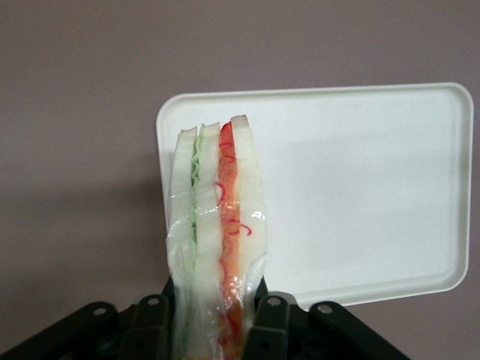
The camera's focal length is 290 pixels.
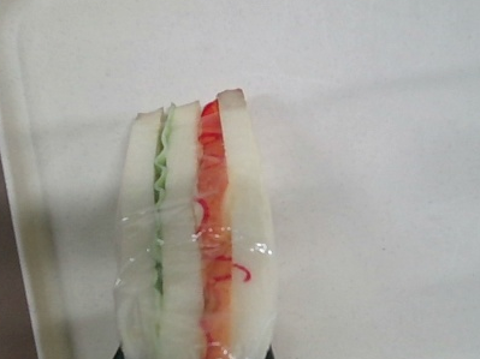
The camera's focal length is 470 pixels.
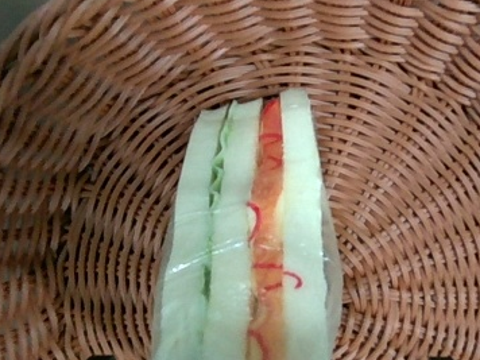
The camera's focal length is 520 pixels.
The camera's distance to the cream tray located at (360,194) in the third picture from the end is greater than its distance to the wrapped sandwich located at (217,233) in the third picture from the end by 22.7 cm.
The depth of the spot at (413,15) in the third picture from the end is 34.6 cm.
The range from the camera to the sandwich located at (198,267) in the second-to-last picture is 13.5 cm.
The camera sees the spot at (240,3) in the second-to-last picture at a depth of 20.9 cm.
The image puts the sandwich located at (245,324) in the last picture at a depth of 14.4 cm.
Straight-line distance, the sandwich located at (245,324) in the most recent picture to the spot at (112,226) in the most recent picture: 11.3 cm.
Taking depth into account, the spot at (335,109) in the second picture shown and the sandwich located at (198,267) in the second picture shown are 11.2 cm apart.
